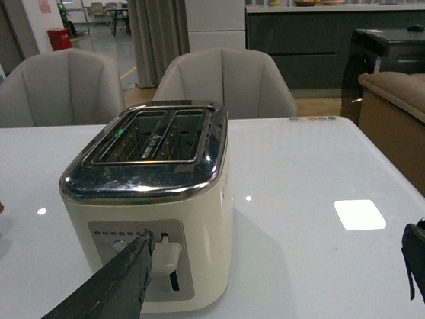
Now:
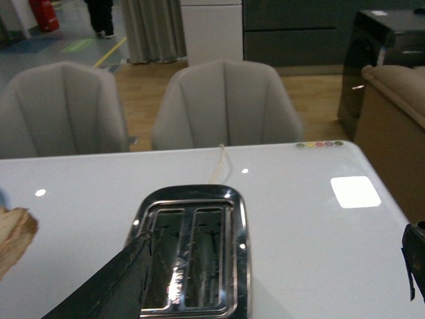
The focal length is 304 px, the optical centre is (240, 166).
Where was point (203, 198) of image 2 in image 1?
[185, 104]
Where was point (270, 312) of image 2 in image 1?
[254, 238]
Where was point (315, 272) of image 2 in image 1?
[303, 208]
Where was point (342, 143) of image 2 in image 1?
[335, 117]
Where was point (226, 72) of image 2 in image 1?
[223, 58]
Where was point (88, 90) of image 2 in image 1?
[91, 72]
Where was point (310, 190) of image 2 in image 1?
[301, 149]
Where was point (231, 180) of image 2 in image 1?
hidden
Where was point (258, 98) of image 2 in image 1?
[254, 82]
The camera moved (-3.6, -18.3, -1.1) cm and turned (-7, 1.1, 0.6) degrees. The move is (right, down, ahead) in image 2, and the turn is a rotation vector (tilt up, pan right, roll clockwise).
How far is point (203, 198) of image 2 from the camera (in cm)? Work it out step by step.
Same point in image 1: (185, 104)
Lens distortion: small
Without the rotation = (185, 104) rotated by (7, -1.1, -0.6) degrees = (176, 64)
Parallax in y = 64 − 198 = -134 px
Pixels from centre = 64 − 166 = -102 px
Depth = (focal length × move down − pixels from centre × move ahead) / parallax = (304 × (-18.3) − (-102) × (-1.1)) / (-134) = (-5563.2 − 112.2) / (-134) = -5675.4 / (-134) = 42.4 cm
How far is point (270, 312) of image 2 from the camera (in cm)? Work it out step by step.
Same point in image 1: (254, 238)
Lens distortion: small
Without the rotation = (254, 238) rotated by (7, -1.1, -0.6) degrees = (248, 200)
Parallax in y = 200 − 312 = -112 px
Pixels from centre = 200 − 166 = 34 px
Depth = (focal length × move down − pixels from centre × move ahead) / parallax = (304 × (-18.3) − 34 × (-1.1)) / (-112) = (-5563.2 − (-37.4)) / (-112) = -5525.8 / (-112) = 49.3 cm
